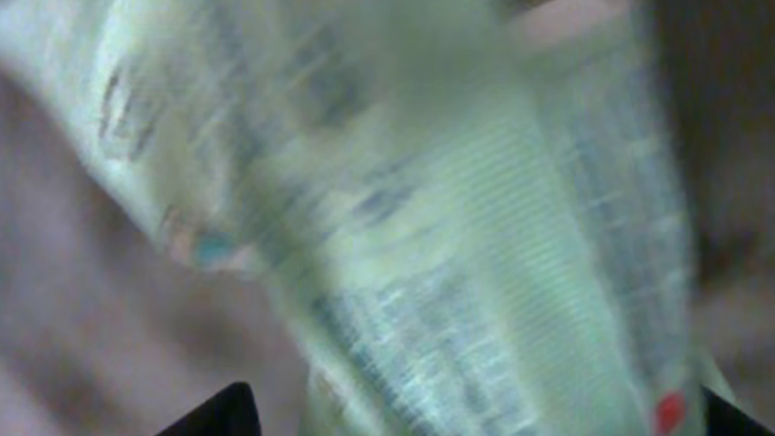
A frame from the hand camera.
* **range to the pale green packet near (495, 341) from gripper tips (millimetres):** 30
